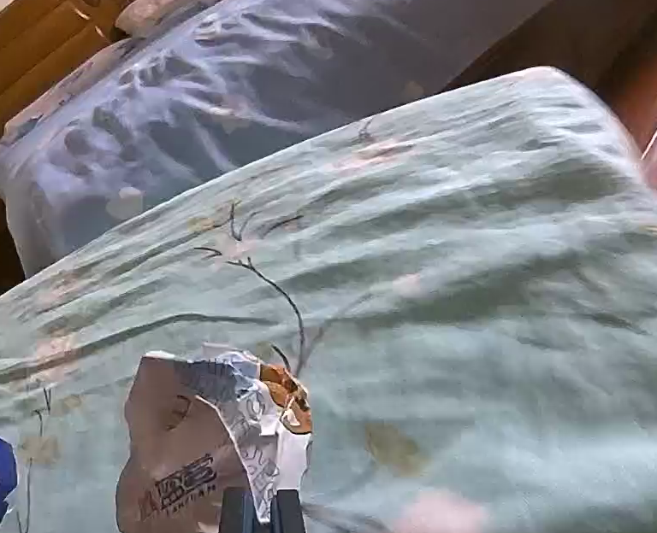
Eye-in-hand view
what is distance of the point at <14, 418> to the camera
0.278 metres

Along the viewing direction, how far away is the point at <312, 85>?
0.596 metres

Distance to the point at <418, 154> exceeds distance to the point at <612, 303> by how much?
0.117 metres

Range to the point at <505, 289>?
0.175 metres

